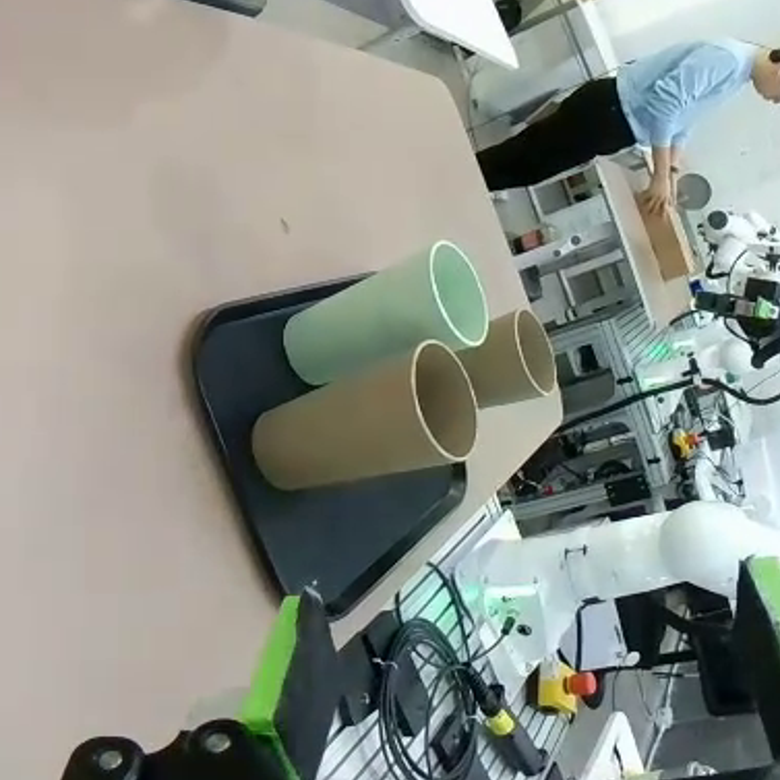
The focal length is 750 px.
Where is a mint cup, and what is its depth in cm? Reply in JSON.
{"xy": [429, 298], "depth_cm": 55.3}
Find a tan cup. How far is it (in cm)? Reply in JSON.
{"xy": [402, 414], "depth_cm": 48.7}
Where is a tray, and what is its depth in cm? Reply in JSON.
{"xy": [332, 538], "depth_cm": 61.3}
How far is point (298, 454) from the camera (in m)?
0.54
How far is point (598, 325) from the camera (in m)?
2.80
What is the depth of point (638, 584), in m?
1.03
